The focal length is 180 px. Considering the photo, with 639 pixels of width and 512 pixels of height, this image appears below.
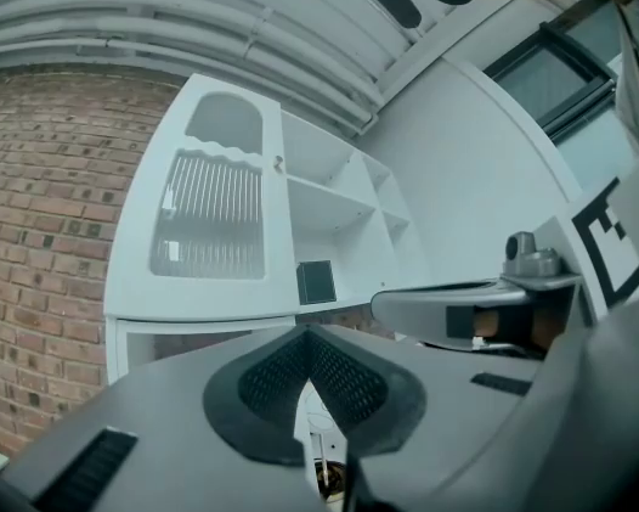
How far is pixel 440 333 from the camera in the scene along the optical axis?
9.6cm

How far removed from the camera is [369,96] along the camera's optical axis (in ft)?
3.160

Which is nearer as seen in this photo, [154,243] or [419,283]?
[154,243]

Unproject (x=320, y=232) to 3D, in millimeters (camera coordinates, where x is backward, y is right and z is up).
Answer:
(-776, 3, 98)

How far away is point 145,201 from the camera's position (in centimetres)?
20.2

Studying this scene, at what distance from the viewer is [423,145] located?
104.6 centimetres

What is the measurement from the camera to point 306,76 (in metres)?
0.798

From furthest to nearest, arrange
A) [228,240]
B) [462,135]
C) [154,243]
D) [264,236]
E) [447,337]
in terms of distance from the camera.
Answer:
[462,135] > [264,236] > [228,240] > [154,243] > [447,337]

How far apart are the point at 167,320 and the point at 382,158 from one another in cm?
158.6

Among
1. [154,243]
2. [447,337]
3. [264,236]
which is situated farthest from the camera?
[264,236]

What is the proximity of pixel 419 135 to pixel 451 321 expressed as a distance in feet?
4.776

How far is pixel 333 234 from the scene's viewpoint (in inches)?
32.04

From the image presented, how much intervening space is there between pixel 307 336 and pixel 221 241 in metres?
0.248

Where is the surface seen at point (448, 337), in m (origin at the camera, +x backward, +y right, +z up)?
(-0.092, 0.074, -0.048)

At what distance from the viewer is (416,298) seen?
0.108m

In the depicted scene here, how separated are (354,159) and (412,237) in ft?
1.483

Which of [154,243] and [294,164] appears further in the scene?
[294,164]

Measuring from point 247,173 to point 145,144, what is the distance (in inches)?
22.73

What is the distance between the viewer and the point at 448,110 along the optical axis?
0.865m

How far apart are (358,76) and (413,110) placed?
1.830 ft

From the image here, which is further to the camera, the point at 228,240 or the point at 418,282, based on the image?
the point at 418,282

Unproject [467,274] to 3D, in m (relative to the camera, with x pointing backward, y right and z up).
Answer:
(-0.869, 0.803, -0.116)

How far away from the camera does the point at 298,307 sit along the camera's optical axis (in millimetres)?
332
